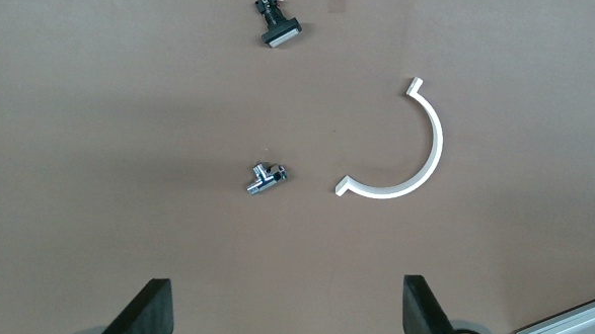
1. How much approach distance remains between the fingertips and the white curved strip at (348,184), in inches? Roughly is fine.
Around 15 inches.
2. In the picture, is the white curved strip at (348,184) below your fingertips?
No.
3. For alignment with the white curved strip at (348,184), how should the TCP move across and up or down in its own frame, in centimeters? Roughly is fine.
Right by 6 centimeters, then down by 4 centimeters.
